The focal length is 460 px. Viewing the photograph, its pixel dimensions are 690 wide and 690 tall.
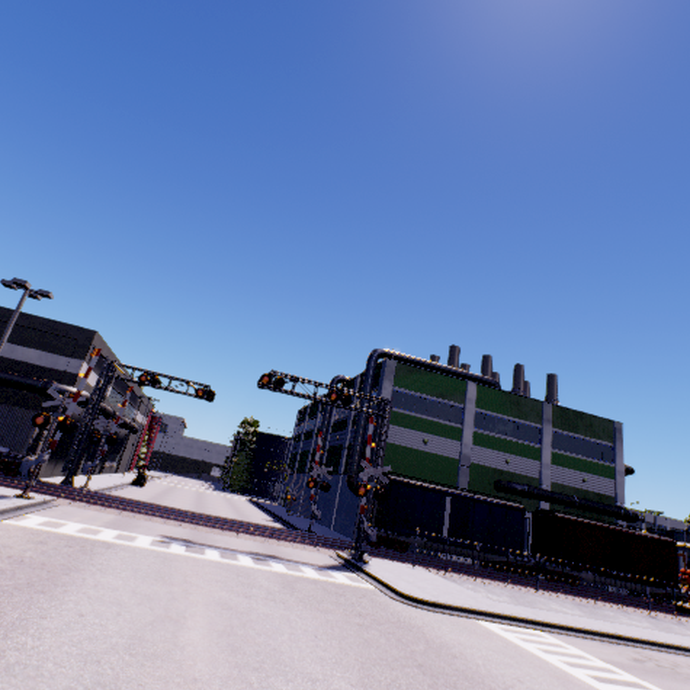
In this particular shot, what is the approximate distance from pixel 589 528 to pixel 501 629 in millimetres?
24267

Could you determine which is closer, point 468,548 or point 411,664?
point 411,664

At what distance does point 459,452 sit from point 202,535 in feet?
79.3

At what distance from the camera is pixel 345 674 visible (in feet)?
31.4

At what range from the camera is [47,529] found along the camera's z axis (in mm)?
17229

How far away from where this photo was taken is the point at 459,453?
4132 cm

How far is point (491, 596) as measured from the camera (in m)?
26.4

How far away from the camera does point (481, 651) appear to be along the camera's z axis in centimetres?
1369

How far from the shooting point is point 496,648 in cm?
1439

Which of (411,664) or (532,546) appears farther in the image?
(532,546)

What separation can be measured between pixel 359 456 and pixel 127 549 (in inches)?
965

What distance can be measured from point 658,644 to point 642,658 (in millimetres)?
3746

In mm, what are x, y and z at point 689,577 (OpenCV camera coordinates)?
(31105, 20975, 44467)

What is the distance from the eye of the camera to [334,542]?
3209 centimetres

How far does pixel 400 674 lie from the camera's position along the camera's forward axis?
10.3 m

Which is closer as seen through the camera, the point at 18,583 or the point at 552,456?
the point at 18,583

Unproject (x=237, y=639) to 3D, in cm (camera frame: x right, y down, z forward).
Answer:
(-227, 619, 1015)

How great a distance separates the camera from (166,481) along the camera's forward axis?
256 ft

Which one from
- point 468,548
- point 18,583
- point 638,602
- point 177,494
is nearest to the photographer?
point 18,583

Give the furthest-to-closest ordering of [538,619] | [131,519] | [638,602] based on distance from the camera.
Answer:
[638,602], [131,519], [538,619]

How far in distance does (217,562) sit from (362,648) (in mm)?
8445

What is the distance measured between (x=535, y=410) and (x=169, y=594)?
3928 centimetres

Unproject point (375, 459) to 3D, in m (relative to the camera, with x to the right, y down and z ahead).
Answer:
(1.78, 6.81, 28.24)
